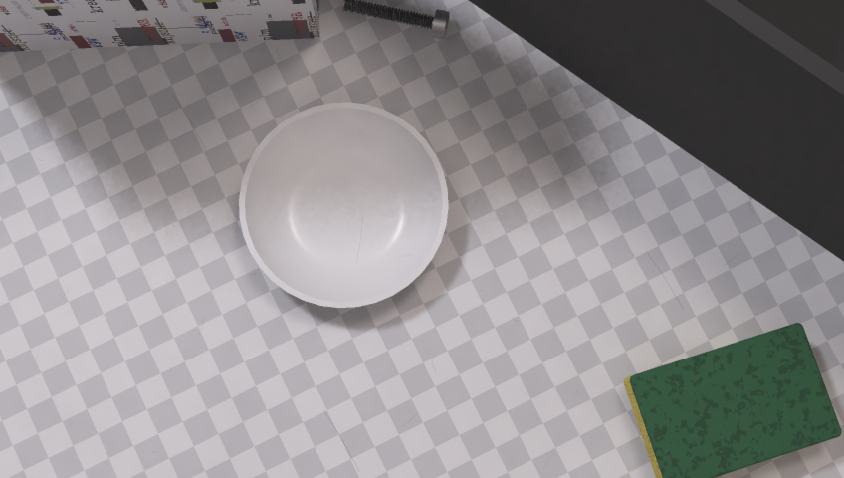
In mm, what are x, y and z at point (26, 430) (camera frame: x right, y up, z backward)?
(-201, -97, -632)

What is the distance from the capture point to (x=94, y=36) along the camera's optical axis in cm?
64.7

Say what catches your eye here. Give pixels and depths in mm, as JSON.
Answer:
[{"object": "bowl", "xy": [343, 204], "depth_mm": 647}, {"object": "sponge", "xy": [733, 405], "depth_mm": 610}]

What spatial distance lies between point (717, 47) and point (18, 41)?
35.9 centimetres

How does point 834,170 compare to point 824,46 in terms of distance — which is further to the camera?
point 824,46

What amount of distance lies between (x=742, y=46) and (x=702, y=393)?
0.187 metres

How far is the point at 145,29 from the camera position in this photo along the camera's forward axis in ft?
2.100

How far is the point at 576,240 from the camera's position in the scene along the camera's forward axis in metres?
0.649

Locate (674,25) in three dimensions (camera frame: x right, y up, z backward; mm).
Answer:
(108, 91, -531)

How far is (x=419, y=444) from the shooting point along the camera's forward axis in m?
0.631

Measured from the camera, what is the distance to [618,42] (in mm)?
586

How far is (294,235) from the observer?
644mm

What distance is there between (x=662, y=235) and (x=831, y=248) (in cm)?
8.7

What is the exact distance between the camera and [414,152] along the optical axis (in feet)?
2.102

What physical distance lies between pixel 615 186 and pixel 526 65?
0.265ft

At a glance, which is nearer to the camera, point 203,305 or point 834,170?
point 834,170

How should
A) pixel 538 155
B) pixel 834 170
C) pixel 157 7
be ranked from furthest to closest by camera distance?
pixel 538 155 → pixel 157 7 → pixel 834 170

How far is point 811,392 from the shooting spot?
0.611 m
